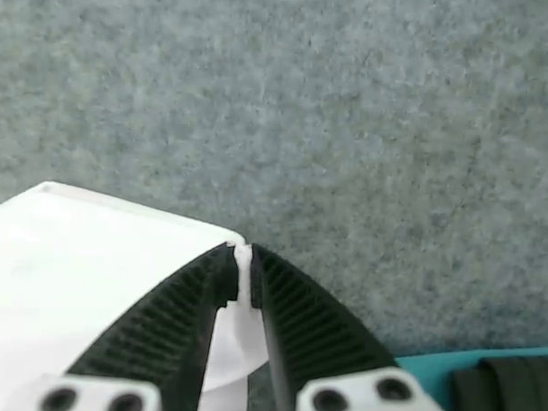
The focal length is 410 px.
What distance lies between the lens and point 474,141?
0.447 feet

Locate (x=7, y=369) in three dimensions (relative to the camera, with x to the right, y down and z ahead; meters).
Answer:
(-0.082, 0.051, 0.125)

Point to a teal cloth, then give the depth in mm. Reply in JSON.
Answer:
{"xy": [433, 372], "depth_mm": 134}

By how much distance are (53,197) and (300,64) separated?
89 mm

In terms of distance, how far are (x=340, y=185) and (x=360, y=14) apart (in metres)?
0.055

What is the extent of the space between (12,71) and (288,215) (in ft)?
0.324

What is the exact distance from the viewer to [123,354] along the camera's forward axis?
3.30 inches

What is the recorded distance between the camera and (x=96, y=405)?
0.069 meters

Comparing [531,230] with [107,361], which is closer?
[107,361]

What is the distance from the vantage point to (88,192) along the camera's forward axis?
12.9cm

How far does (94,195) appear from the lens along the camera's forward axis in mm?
129

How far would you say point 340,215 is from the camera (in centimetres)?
13.5

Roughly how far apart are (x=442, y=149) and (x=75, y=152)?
0.119 m

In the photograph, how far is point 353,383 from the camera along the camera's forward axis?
0.251ft

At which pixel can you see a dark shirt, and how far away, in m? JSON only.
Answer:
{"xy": [515, 382], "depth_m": 0.122}

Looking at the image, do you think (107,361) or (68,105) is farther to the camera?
(68,105)

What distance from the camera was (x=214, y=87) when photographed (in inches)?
5.11

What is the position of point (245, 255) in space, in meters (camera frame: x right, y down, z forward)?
(-0.009, 0.016, 0.131)

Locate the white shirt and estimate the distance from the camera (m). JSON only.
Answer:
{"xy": [90, 242], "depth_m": 0.126}

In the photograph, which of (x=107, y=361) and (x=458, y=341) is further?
(x=458, y=341)
